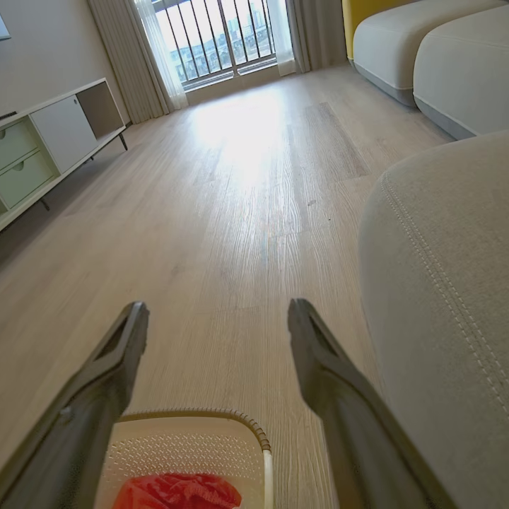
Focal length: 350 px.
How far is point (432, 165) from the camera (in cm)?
40.2
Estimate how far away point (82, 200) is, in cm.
194.6
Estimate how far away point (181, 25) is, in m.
3.178
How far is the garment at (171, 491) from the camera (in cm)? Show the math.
Real span ≈ 16.3 cm
Endpoints: (120, 491), (237, 491)
Span in the image = 237 − 120 = 117 px
Distance from the camera = focal length × real span ÷ span in the image = 350 × 16.3 ÷ 117 = 48.8 cm
